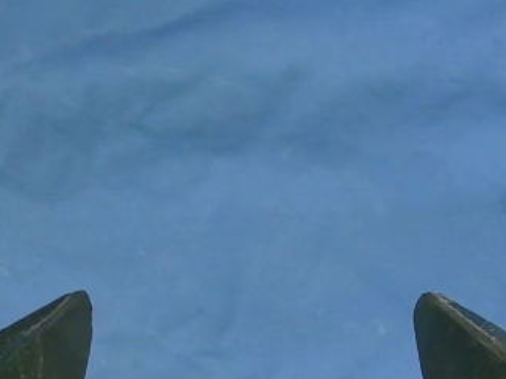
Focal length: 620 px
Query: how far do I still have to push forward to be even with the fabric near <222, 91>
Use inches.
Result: approx. 7.1in
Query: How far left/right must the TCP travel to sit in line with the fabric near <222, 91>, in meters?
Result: 0.017m to the left
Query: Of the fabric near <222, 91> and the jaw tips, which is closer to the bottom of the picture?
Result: the jaw tips
